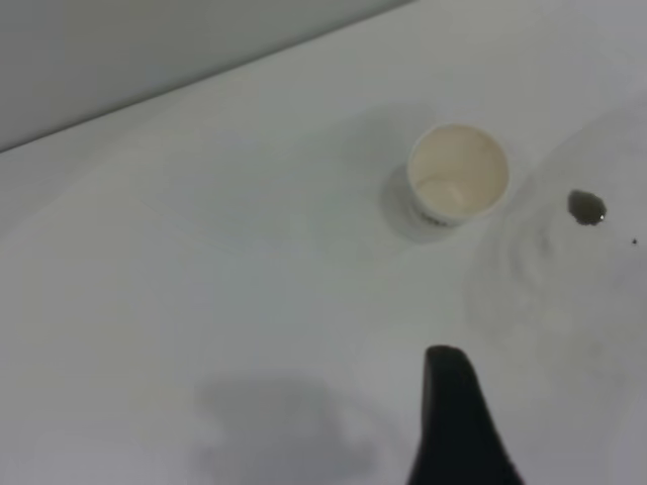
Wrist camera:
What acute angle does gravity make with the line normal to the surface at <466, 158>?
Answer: 74 deg
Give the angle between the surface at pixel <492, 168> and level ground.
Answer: 75 deg
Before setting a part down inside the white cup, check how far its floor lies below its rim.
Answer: 0.08 metres
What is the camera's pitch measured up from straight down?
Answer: 13 deg
